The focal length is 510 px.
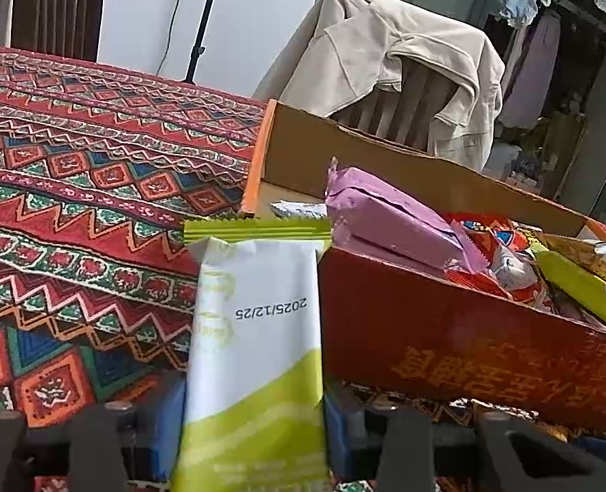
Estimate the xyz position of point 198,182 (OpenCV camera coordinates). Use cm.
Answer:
(-8.0, -5.0, 38.6)

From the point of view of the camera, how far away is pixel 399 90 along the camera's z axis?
1.194 meters

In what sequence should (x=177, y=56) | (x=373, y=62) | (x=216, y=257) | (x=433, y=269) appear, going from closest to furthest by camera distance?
(x=216, y=257) → (x=433, y=269) → (x=373, y=62) → (x=177, y=56)

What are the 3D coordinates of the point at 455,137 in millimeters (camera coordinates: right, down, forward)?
(383, -271, 1220)

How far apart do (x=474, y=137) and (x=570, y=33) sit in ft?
9.189

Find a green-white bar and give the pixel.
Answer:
[253,342]

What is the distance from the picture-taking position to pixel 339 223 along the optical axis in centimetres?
26.1

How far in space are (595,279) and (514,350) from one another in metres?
0.119

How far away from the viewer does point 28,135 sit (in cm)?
36.9

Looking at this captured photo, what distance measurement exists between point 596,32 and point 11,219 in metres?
4.134

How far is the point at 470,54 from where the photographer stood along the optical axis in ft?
3.785

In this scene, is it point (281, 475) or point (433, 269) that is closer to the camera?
point (281, 475)

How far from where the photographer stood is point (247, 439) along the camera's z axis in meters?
0.118

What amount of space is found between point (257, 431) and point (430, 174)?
13.66 inches

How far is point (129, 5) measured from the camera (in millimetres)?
1243

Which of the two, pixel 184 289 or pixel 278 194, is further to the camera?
pixel 278 194

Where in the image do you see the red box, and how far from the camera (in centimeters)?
[495,349], 23.1 centimeters

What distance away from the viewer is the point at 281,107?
400 mm

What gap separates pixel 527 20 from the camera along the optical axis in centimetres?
233.3
